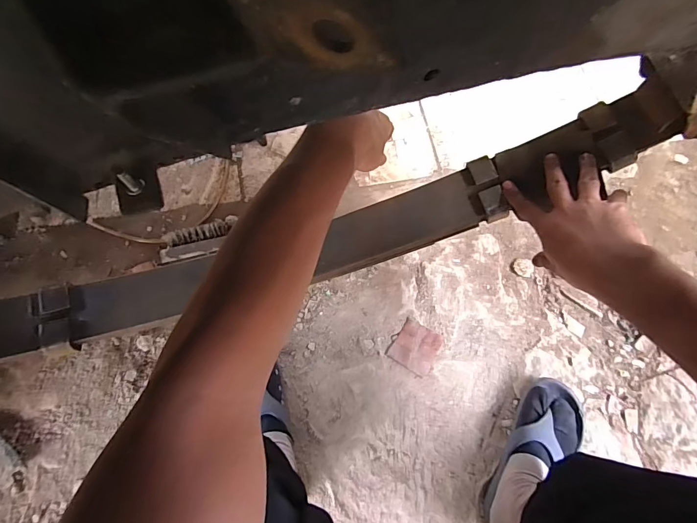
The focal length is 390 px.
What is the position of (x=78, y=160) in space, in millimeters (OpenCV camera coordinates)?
(-121, -45, 175)

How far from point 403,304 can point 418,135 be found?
382 mm

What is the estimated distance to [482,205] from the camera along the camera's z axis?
1.488ft

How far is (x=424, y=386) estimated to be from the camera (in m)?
0.679

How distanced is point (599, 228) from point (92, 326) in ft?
1.695

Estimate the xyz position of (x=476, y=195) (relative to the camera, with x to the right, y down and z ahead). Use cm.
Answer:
(15.1, -7.8, 45.7)

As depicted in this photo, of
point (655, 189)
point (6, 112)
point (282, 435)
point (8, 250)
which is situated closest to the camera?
point (6, 112)

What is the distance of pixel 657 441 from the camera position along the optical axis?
0.670 metres

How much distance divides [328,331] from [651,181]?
0.773 meters

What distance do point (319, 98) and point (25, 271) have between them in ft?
2.466

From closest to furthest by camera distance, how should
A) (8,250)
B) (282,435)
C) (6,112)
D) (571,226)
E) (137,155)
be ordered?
(6,112) < (137,155) < (571,226) < (282,435) < (8,250)

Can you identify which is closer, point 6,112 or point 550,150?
point 6,112

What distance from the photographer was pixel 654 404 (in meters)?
0.688

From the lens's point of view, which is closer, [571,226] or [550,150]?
[571,226]

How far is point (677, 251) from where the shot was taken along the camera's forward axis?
0.797 m

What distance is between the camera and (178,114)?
0.490 ft

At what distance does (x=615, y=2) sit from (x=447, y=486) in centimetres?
66.9

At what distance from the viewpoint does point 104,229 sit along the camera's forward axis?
0.713 m

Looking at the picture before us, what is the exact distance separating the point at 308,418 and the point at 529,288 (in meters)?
0.475

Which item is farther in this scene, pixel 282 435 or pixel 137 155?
pixel 282 435

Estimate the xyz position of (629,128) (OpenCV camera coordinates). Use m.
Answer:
(0.295, -0.140, 0.408)

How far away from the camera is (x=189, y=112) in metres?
0.153

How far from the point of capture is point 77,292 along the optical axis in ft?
1.401
